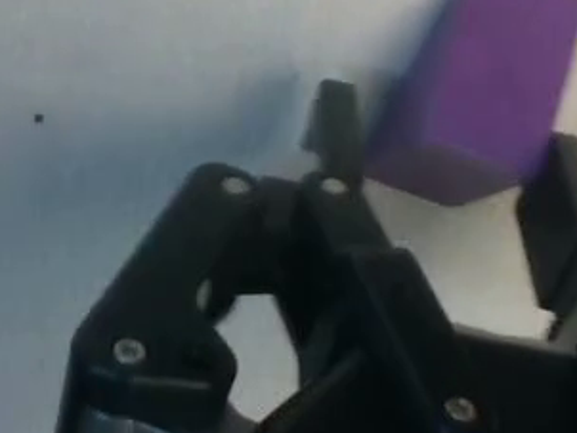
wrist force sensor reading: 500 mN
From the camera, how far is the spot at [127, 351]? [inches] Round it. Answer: 6 in.
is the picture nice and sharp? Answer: no, it's pretty blurry
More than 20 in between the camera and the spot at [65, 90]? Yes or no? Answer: No.
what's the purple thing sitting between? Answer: it's between the two black gripper fingers.
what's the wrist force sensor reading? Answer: it's reading 500 mN.
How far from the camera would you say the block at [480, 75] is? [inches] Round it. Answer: 9 in.
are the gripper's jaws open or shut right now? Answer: they're open
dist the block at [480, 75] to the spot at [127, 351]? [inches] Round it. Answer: 4 in.
